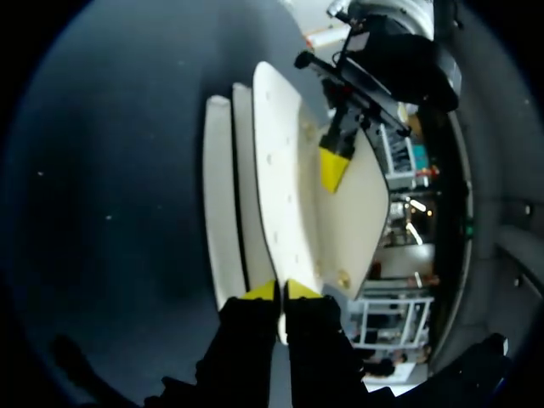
The extra depth of pixel 215,223 over pixel 143,184 is 4 cm.
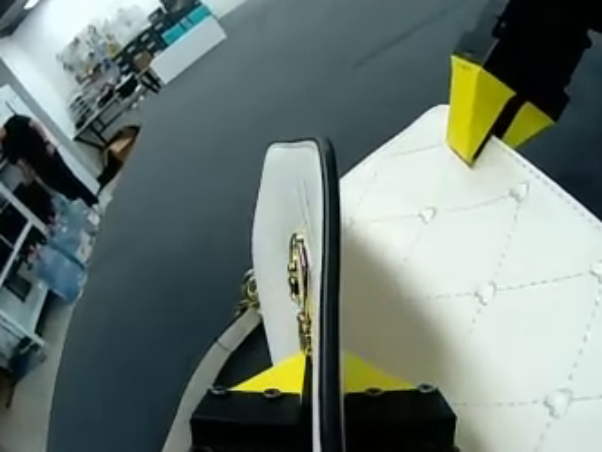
The extra depth of pixel 259,28 over pixel 413,181 is 86 cm.
